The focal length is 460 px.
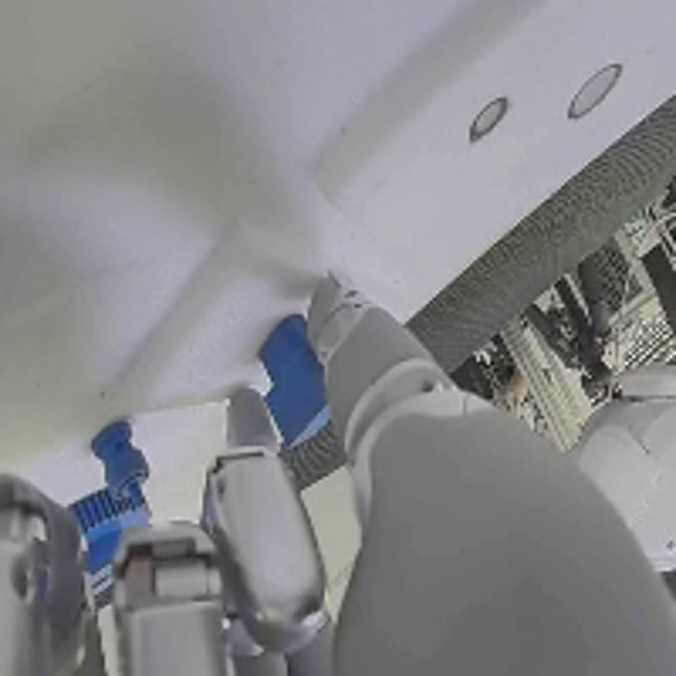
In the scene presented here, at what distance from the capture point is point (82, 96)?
0.055 meters

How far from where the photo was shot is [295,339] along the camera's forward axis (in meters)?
0.137

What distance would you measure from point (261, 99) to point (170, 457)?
13.4 cm

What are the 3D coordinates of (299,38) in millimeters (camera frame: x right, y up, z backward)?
(-7, 39, -71)

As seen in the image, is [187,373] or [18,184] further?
[187,373]

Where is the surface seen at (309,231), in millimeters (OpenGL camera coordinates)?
(-7, 22, -118)

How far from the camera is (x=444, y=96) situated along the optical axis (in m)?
0.101

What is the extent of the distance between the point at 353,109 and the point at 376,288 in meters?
0.084

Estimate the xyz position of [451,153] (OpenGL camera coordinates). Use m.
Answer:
(0.031, 0.042, -0.125)

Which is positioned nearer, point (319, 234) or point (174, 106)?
point (174, 106)

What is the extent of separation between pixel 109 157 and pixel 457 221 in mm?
132

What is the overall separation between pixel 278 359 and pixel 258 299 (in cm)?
1.9

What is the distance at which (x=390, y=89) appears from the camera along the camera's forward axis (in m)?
0.093

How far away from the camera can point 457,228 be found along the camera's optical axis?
176mm

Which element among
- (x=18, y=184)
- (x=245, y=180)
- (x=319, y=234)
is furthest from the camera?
(x=319, y=234)

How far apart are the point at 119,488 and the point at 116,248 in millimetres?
72

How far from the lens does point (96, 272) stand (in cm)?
8.1

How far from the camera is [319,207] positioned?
113 millimetres

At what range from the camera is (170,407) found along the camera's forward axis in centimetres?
14.2

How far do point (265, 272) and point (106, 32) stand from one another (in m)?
0.071

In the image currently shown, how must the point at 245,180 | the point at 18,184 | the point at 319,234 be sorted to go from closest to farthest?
the point at 18,184 → the point at 245,180 → the point at 319,234

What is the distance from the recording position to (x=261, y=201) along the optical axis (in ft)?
0.322

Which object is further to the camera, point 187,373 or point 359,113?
point 187,373
